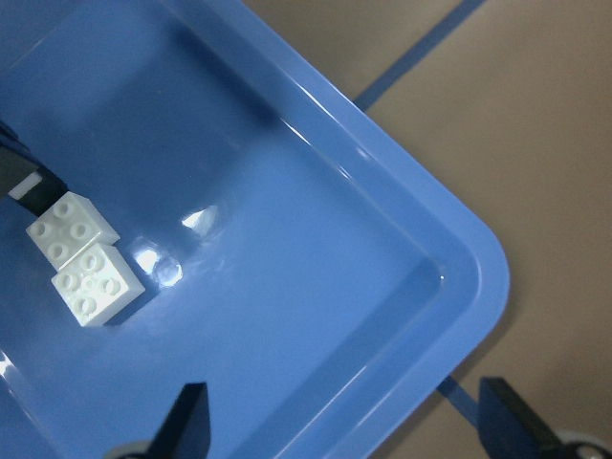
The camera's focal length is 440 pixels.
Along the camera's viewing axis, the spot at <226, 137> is 0.26 m out.
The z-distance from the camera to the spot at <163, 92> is 0.27 m.
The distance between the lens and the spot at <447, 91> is 0.26 m.
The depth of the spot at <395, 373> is 0.21 m.
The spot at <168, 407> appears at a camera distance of 0.24 m.
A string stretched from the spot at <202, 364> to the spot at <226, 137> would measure 0.13 m.
